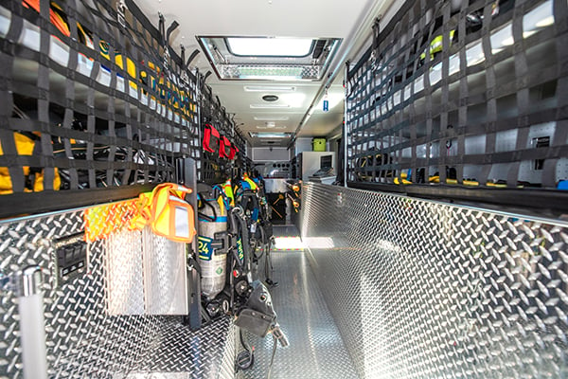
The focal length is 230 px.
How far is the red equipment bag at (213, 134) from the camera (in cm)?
272.5
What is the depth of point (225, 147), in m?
3.680
